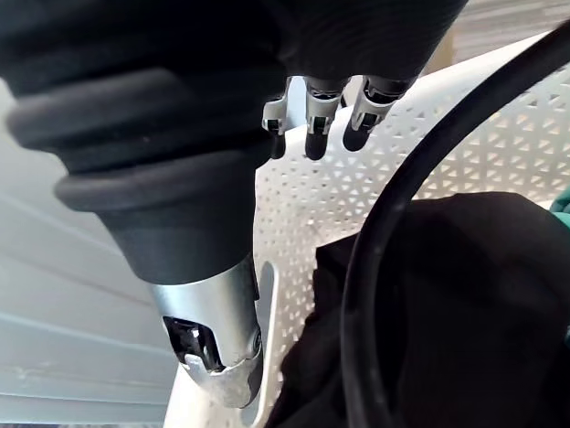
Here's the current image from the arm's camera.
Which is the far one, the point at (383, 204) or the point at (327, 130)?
the point at (327, 130)
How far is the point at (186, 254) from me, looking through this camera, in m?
0.061 metres
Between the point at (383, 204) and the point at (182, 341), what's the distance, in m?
0.063 metres
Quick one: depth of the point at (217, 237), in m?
0.061 metres
